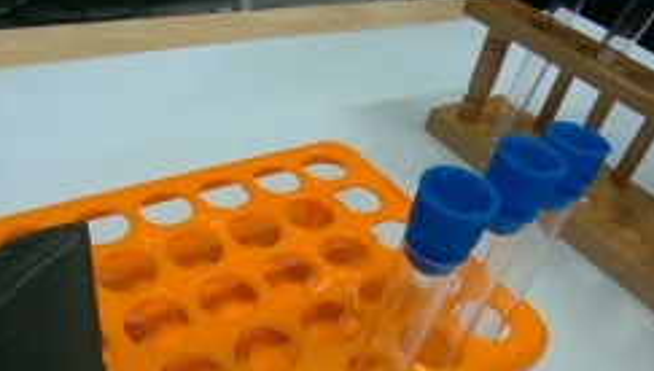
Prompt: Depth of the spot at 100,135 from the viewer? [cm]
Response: 31.2 cm

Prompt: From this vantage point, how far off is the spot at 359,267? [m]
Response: 0.199 m

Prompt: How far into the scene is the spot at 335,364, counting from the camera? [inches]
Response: 6.3 in

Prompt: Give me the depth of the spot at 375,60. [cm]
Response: 45.0 cm

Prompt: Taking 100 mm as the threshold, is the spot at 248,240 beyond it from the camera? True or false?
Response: True

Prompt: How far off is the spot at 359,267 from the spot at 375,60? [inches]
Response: 11.0 in

